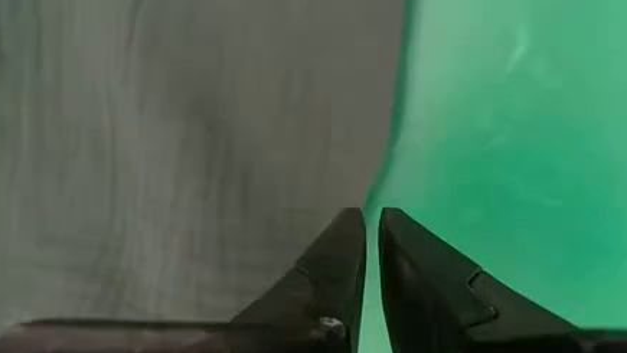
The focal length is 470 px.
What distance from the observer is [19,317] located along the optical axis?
0.200 meters

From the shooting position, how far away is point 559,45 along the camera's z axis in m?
0.140

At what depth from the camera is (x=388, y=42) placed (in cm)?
15.3

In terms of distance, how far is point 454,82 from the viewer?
0.149m

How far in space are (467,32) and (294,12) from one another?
58 mm

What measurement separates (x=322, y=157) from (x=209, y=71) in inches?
1.99

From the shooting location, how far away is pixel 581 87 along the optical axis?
140 millimetres

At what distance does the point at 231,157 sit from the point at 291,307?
0.365ft

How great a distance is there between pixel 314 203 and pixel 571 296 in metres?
0.086

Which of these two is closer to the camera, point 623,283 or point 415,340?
point 415,340

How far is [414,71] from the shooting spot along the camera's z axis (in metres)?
0.152

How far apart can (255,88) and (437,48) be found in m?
0.063

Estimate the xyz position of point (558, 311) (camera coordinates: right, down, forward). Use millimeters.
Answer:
(77, 42, 148)

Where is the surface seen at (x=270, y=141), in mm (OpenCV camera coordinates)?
(-15, -12, 164)

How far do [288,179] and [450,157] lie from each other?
2.17 inches

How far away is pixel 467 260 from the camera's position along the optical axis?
0.078 meters

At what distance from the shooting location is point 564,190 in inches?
5.66

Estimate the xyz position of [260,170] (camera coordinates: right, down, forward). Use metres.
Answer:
(-0.019, -0.002, 0.166)

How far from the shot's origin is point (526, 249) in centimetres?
14.8

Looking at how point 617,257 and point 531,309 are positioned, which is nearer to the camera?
point 531,309

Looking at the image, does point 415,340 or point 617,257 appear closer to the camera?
point 415,340
